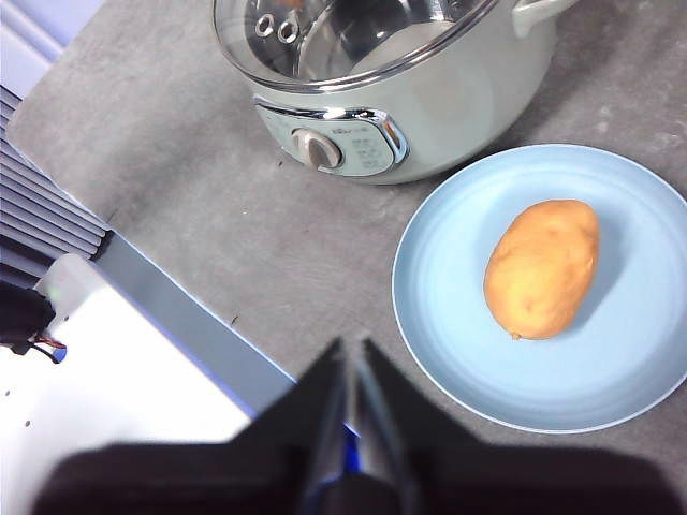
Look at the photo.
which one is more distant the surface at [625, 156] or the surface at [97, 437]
surface at [97, 437]

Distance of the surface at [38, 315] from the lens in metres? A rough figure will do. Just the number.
0.48

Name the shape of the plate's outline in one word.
Round

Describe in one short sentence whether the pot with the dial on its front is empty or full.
The pot looks empty.

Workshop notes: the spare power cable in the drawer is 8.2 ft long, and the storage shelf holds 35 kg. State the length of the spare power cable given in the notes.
8.2 ft

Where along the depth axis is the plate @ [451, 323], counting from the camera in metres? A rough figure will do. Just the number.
0.35

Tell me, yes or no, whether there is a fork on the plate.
No, there isn't.

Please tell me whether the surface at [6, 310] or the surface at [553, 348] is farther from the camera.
surface at [6, 310]

